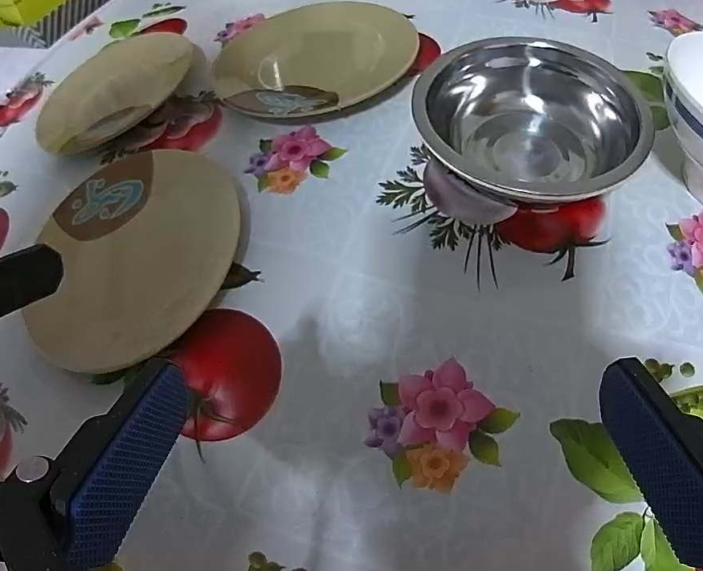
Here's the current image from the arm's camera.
**Question:** Tell me if the steel bowl seen at (533,121) is nearer to the camera than 0.1 m. Return a boolean.
**Answer:** False

**Question:** Distance from camera: which is greater, the spot at (589,561) or the fruit-print cloth seen at (390,316)?
**Answer:** The fruit-print cloth seen at (390,316).

**Question:** Along the viewing direction, how far away is the spot at (96,365)?
**Answer:** 0.220 m.

**Question:** From the camera, how far is the spot at (244,128)?
**Answer:** 0.309 m.

**Question:** Okay, the spot at (358,57) versus the spot at (569,466): which one's closer to the camera?
**Answer:** The spot at (569,466).

**Question:** Who's closer to the camera, the spot at (20,246) or the spot at (320,442)?
**Answer:** The spot at (320,442).

**Question:** How far is the steel bowl seen at (533,121) located from the fruit-print cloth seen at (390,316)?
**Answer:** 0.148 m.

